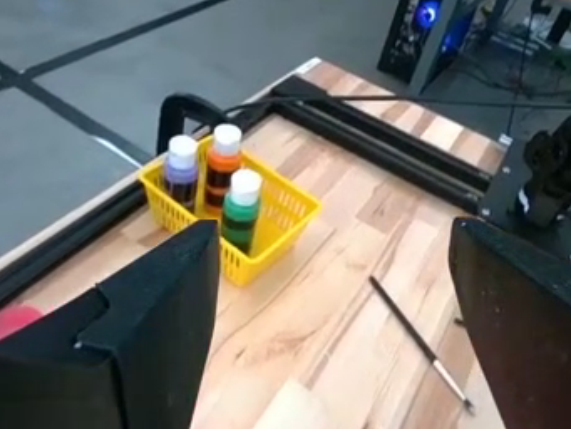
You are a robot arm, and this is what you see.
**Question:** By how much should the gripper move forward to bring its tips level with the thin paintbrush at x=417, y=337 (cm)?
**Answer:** around 32.2 cm

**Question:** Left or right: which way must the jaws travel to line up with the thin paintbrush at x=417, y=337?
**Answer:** right

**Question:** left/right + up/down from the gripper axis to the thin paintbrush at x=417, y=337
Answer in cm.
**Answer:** 10.4 cm to the right; 28.3 cm down

